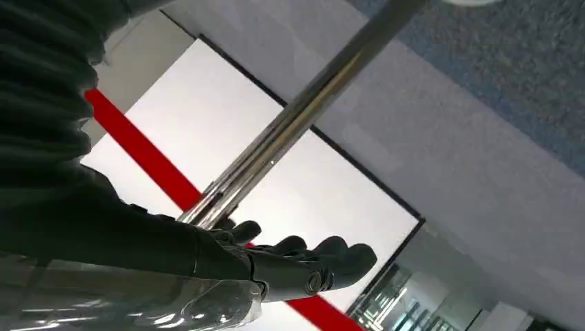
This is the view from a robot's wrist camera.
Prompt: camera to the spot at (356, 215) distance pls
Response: 2.17 m.

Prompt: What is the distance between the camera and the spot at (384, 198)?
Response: 2.17 m.

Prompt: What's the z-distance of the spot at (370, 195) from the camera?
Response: 2.17 m.

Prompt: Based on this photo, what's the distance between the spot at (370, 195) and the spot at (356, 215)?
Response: 0.18 m.

